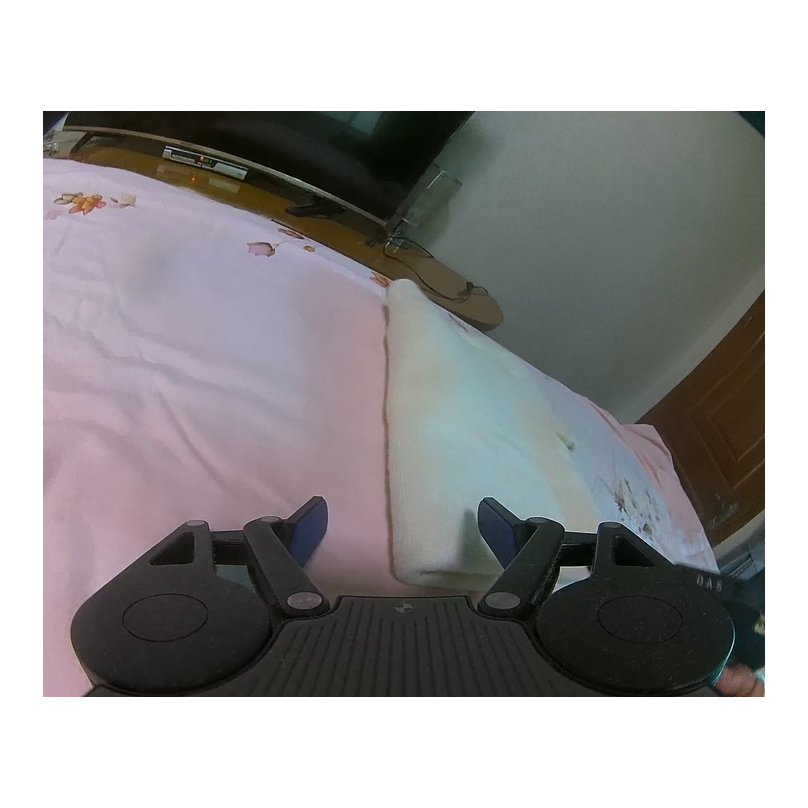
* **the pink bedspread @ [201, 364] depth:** 17.0 centimetres.
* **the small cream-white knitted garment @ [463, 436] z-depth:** 19.7 centimetres.
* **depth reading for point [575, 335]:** 134.9 centimetres.
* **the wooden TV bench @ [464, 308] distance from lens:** 87.1 centimetres.
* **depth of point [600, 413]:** 68.6 centimetres.
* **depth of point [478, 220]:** 99.3 centimetres.
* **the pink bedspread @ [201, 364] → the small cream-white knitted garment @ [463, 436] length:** 16.0 centimetres.
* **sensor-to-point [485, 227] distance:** 101.3 centimetres.
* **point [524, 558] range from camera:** 7.7 centimetres.
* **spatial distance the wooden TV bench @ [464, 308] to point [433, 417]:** 75.4 centimetres.
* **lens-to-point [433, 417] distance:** 20.0 centimetres.
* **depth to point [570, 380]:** 154.2 centimetres.
